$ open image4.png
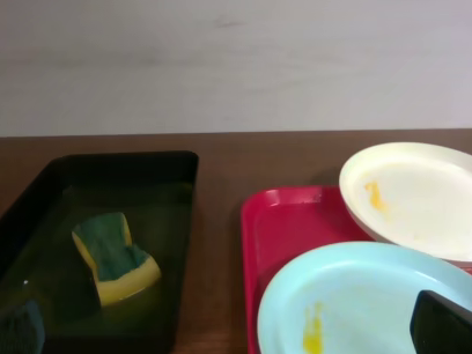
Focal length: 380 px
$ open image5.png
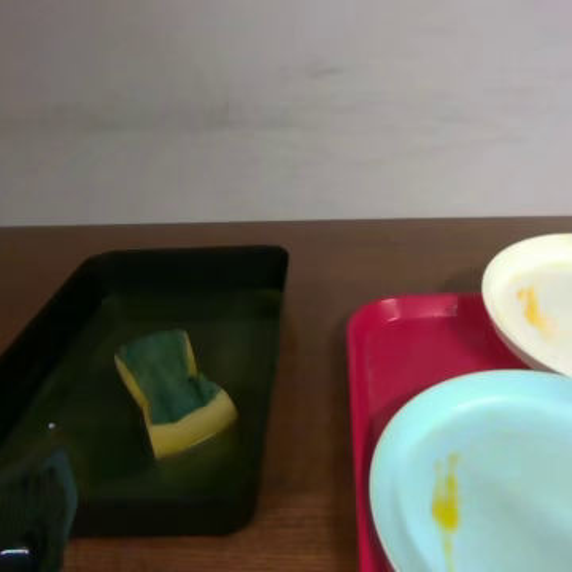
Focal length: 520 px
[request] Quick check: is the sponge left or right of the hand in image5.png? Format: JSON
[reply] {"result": "left"}
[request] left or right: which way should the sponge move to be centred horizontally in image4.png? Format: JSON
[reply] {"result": "right"}
